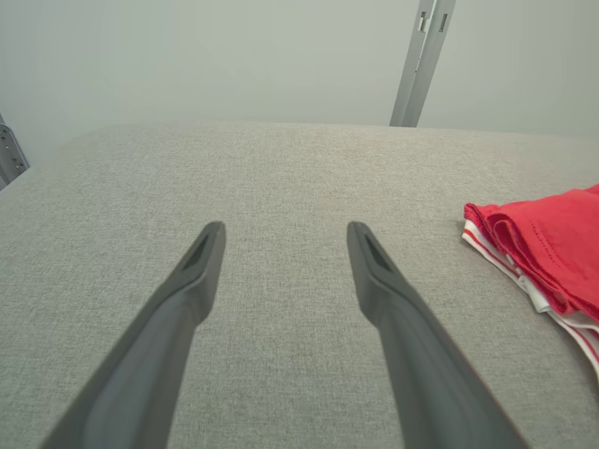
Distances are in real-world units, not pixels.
need distance the point at 378,119 to the point at 233,311
70.0 centimeters
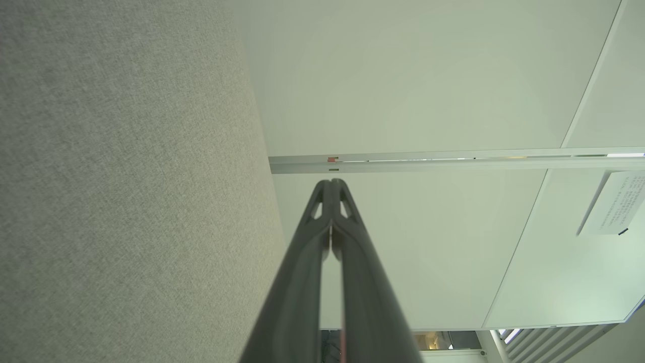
need distance the point at 236,181 to the point at 178,165
11.1 centimeters
